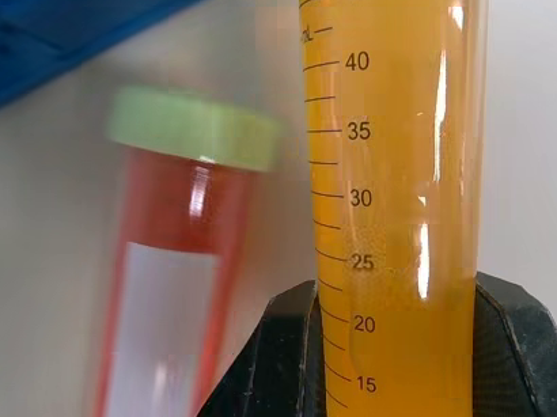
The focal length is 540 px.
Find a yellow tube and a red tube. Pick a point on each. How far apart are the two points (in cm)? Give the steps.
Yellow tube: at (396, 232), depth ≈ 8.0 cm
Red tube: at (167, 329), depth ≈ 11.6 cm
Offset across the image ≈ 5.0 cm
Depth offset = 11.6 - 8.0 = 3.6 cm
Straight-line distance = √(offset across the image² + depth offset²) = √(5.0² + 3.6²) = 6.2 cm
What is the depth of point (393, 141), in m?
0.077
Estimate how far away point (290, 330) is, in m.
0.078
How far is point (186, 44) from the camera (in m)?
0.134
